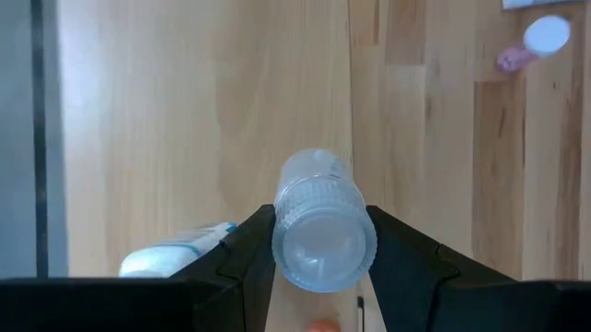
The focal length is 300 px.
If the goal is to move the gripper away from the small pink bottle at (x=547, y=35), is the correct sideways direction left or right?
Left
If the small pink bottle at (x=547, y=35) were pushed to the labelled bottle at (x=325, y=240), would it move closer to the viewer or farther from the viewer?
Closer
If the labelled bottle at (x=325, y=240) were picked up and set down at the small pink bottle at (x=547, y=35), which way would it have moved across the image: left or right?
Right
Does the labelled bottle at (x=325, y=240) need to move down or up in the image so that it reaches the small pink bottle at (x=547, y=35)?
Up
